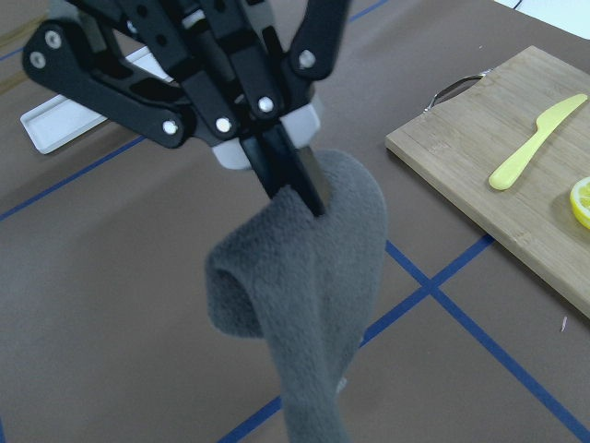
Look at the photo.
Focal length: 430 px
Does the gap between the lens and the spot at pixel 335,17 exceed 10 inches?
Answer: No
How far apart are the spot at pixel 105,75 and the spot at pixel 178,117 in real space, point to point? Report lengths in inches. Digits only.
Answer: 1.4
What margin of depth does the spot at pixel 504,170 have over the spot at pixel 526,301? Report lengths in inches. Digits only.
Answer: 2.2
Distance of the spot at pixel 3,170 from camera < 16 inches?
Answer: No
